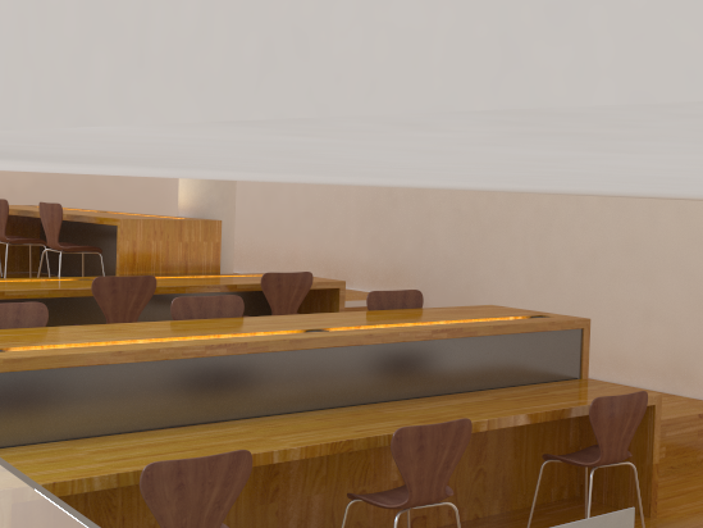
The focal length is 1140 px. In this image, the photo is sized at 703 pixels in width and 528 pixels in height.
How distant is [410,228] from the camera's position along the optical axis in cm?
928

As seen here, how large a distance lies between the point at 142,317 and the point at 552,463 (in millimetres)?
3252

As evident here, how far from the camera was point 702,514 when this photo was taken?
5539 mm

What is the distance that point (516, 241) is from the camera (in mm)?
8293

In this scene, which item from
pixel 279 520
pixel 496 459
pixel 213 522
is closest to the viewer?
pixel 213 522

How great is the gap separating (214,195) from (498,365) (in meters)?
3.69

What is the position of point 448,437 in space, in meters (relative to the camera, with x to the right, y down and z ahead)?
(0.37, 0.65, 4.26)

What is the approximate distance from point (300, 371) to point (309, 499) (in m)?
0.54

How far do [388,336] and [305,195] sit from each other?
18.1ft

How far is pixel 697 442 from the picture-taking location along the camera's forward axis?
6.52 metres

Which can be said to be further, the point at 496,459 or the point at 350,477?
the point at 496,459

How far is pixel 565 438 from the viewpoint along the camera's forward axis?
18.9 ft

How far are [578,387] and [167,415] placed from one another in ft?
7.03

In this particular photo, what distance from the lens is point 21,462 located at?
3900 mm

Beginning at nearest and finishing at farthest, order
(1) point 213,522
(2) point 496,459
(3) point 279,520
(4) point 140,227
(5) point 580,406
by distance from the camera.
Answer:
(1) point 213,522
(3) point 279,520
(5) point 580,406
(2) point 496,459
(4) point 140,227

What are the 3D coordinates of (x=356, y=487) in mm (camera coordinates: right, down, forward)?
(26, 968, 4985)

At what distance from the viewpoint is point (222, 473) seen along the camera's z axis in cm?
369

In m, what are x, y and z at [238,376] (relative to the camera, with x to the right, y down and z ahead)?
(-0.45, 0.45, 4.65)

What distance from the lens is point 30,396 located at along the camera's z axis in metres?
4.15

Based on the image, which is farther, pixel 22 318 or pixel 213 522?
pixel 22 318

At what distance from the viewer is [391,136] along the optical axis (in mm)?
252

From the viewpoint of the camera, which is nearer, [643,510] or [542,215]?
[643,510]

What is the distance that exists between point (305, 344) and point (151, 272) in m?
3.29
